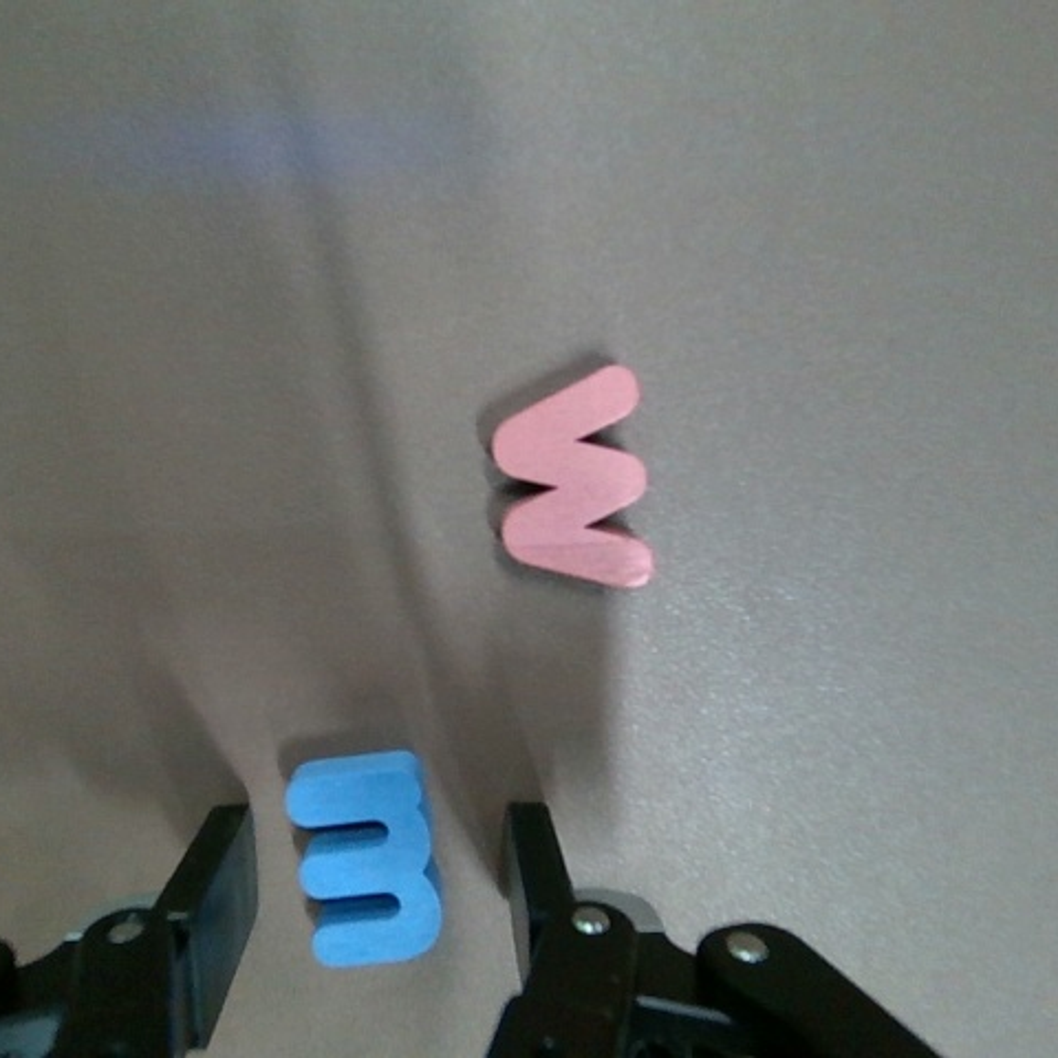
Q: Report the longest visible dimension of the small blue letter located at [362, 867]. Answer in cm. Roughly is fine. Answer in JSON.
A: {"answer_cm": 4}
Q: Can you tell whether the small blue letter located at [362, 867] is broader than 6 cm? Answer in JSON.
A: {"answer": false}
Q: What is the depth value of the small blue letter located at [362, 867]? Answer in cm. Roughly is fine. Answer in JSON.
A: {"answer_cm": 15}
